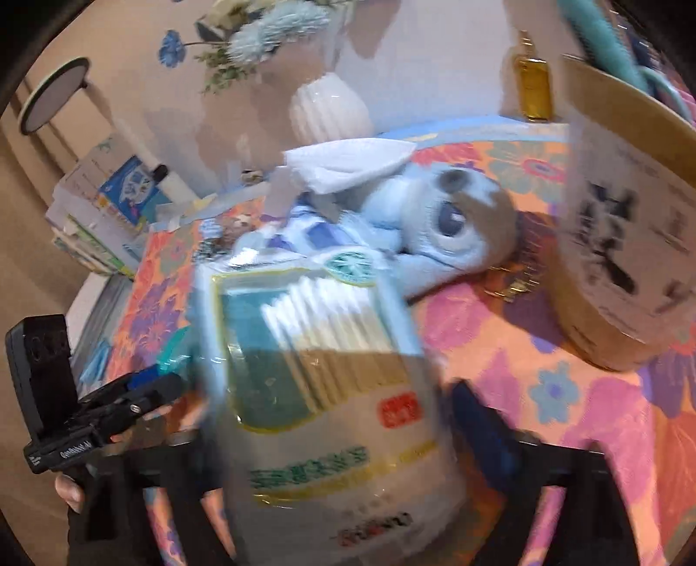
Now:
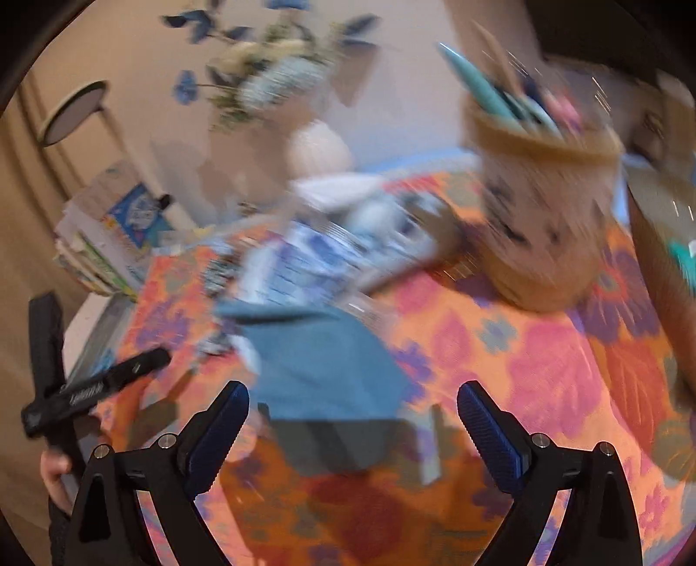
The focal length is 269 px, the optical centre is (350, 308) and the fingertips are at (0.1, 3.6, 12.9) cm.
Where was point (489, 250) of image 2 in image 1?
[566, 275]
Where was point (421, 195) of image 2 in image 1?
[466, 172]
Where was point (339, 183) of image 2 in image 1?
[351, 153]
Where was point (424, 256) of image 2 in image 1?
[468, 264]
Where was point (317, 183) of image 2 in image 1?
[323, 151]
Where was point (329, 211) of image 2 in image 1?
[337, 191]
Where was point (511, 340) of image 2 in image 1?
[571, 406]
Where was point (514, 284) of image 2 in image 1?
[592, 332]
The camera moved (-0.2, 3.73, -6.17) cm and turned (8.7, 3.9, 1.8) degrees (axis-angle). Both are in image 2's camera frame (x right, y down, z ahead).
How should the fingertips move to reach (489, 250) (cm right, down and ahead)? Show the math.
Same point in image 1: (566, 275)
Lens distortion: significant, but it mostly cancels in the depth
With the camera's turn undone = (566, 275) rotated by (-8.7, -3.9, -1.8) degrees = (535, 311)
Disparity in y = 311 − 250 = 61 px
Pixels from centre = 311 − 308 = 3 px
Depth = (focal length × move down − pixels from centre × move ahead) / disparity = (269 × 3.73 − 3 × (-6.17)) / 61 = (1003.37 − (-18.51)) / 61 = 1021.88 / 61 = 16.8 cm
Right of the camera ≈ 9.8 cm
Down from the camera ≈ -4.1 cm
Offset = (right, down, depth) − fingertips = (9.8, -4.1, 16.8) − (0.1, 3.6, 12.9) = (9.7, -7.7, 3.9) cm
Between the fingers? no
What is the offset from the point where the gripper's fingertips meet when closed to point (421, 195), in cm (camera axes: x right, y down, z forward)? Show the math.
Same point in image 1: (466, 172)
Lens distortion: too large to triangulate
Depth by eye ≈ 19.9 cm
Right of the camera ≈ 5.8 cm
Down from the camera ≈ -9.2 cm
Offset = (right, down, depth) − fingertips = (5.8, -9.2, 19.9) − (0.1, 3.6, 12.9) = (5.7, -12.8, 7.0) cm
Between the fingers? no
